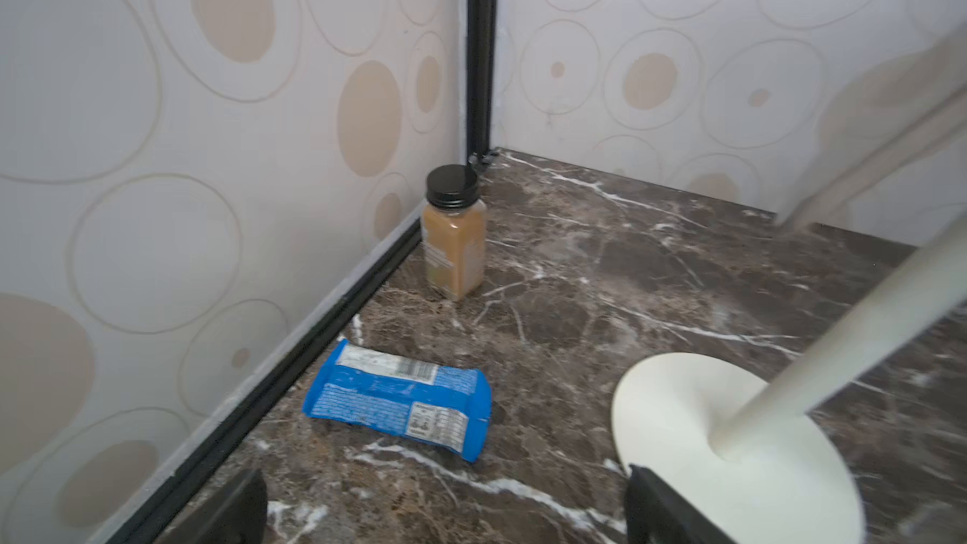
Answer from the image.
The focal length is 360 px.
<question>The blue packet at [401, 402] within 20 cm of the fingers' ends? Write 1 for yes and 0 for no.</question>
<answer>1</answer>
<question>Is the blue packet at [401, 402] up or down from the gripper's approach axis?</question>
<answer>down</answer>
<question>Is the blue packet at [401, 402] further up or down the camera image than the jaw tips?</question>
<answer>up</answer>
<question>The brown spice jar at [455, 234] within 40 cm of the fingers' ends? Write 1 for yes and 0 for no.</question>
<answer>1</answer>
